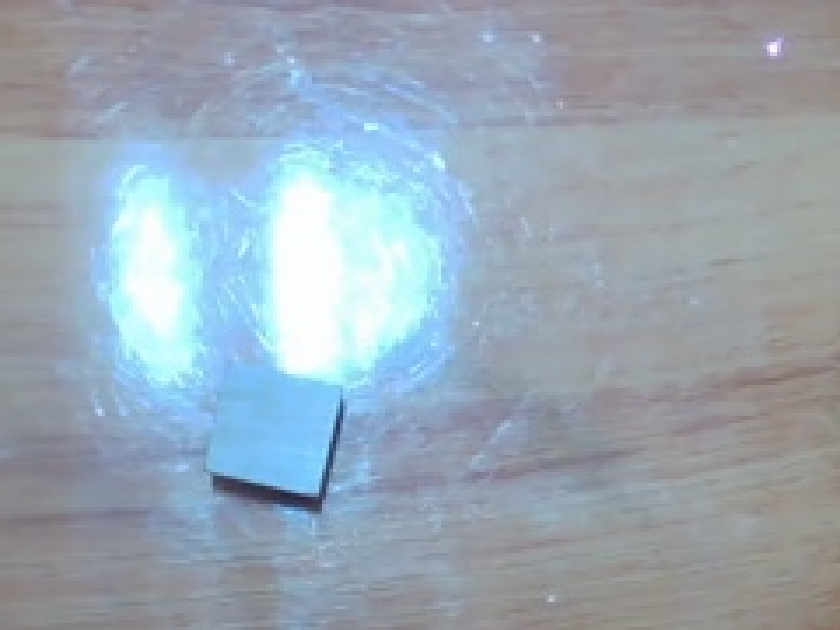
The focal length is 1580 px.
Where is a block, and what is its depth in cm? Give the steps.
Position in the image: (274, 435)
Opposite edges: (219, 418), (331, 445)
Size in pixels = sqrt((331 - 219)^2 + (445 - 418)^2) = 115 px
Actual size ≈ 2.9 cm
Depth = focal length * actual size / size in pixels = 1580 * 2.9 / 115 = 39.8 cm
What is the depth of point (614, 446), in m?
0.425
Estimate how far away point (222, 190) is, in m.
0.424
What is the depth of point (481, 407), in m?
0.425
